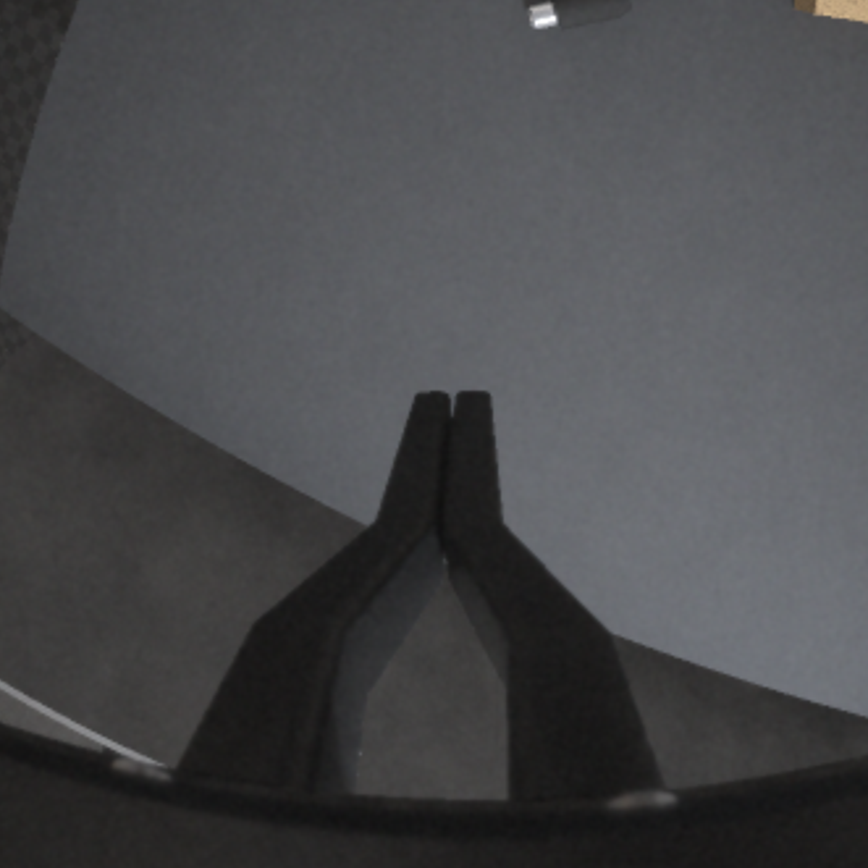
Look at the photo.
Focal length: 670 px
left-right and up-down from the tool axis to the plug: 0.044 m to the right / 0.055 m up
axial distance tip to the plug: 0.253 m
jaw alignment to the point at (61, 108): 0.271 m to the left / 0.023 m up
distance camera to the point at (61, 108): 0.331 m
